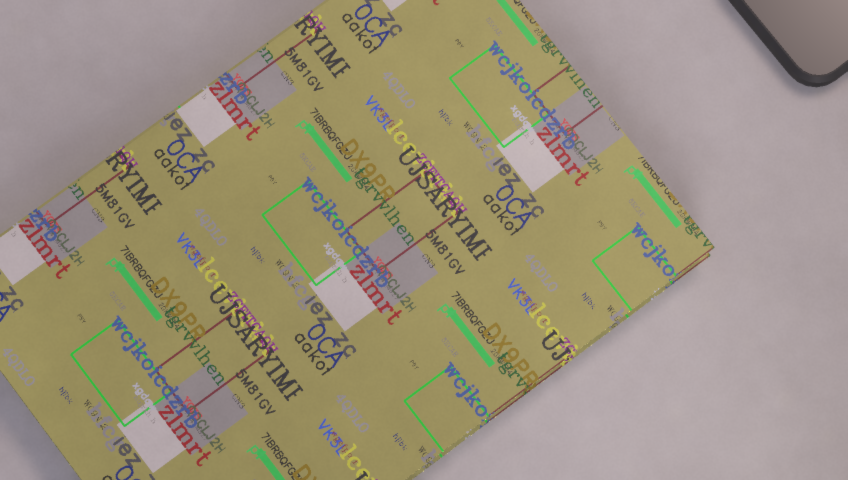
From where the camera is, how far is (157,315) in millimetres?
978

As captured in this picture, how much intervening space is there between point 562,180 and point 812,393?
0.098m

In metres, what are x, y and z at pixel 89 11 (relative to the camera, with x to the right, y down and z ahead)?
(-0.102, -0.069, 1.010)

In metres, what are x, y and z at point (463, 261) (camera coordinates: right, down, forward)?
(0.012, 0.006, 0.983)

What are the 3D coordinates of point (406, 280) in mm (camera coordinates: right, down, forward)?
(-5, 12, 982)

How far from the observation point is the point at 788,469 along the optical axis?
3.230 feet

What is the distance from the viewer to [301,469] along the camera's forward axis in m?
0.969

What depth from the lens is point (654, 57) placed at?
1.010 m

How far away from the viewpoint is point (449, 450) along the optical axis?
0.983 metres

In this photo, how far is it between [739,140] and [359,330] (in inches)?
5.15

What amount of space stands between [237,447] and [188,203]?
75 millimetres

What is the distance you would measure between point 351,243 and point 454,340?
0.042 m

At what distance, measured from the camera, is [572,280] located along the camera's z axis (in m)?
0.983

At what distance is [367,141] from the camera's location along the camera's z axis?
38.99 inches

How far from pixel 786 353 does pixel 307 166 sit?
0.503ft

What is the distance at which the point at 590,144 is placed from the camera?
99.1 cm

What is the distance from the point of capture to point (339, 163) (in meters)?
0.989

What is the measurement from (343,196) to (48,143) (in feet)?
0.301
